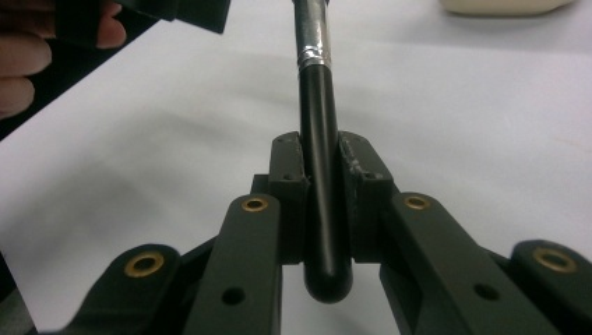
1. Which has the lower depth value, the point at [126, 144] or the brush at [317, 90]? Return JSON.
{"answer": "brush at [317, 90]"}
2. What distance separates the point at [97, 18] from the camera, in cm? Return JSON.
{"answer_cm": 15.9}
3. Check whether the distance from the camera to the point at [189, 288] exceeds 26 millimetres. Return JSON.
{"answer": true}
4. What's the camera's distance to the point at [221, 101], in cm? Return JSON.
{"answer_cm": 24.5}
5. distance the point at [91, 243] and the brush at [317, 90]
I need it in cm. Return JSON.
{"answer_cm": 18.4}
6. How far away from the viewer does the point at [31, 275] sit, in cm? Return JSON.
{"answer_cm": 19.1}
